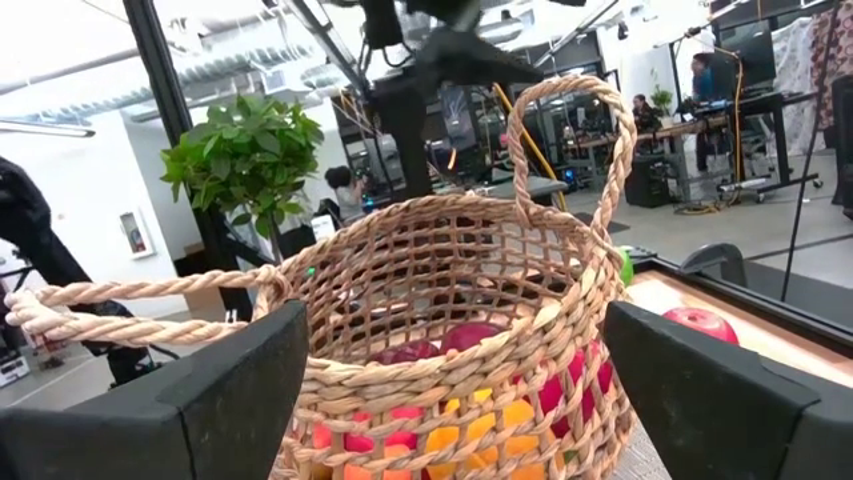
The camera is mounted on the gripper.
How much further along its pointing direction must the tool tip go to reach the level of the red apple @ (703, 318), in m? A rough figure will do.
around 0.26m

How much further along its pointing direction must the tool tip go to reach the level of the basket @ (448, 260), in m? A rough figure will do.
around 0.35m

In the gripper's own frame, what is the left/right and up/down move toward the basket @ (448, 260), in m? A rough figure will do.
0.01m right / 0.13m down

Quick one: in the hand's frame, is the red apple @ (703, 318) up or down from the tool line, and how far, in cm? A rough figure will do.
15cm down

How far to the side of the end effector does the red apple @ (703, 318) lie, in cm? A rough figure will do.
25cm right

